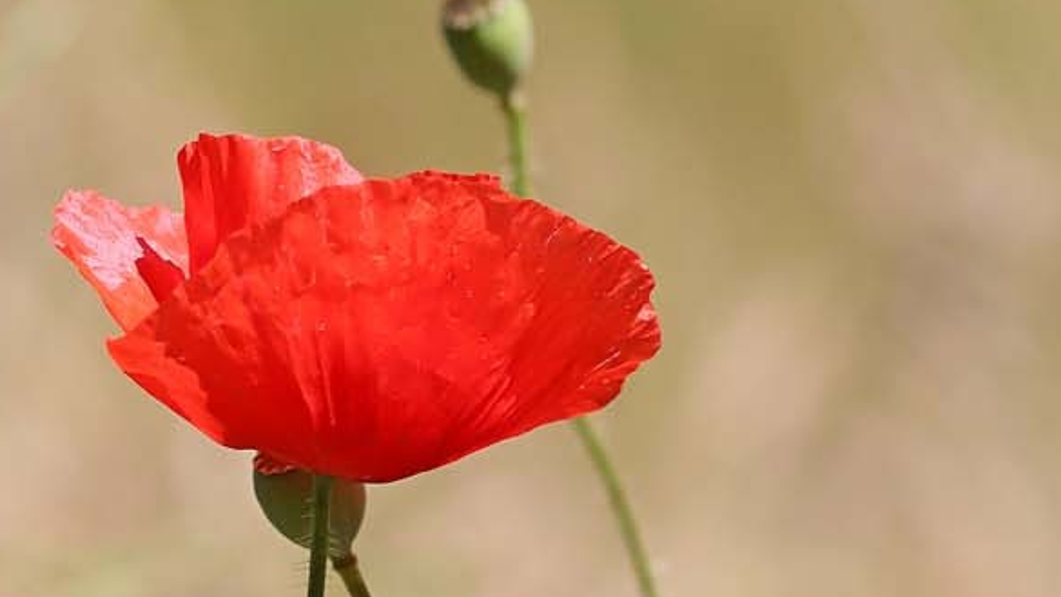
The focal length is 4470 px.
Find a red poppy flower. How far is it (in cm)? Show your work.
Position in the image: (360, 307)
Edge pixels: (55, 242), (657, 340)
Apparent size = sqrt((657 - 55)^2 + (340 - 242)^2) = 610 px
Real size ≈ 5.3 cm
Depth = focal length * real size / apparent size = 4470 * 5.3 / 610 = 38.8 cm
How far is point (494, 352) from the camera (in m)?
0.39
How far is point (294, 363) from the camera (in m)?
0.38
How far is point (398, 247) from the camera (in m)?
0.38
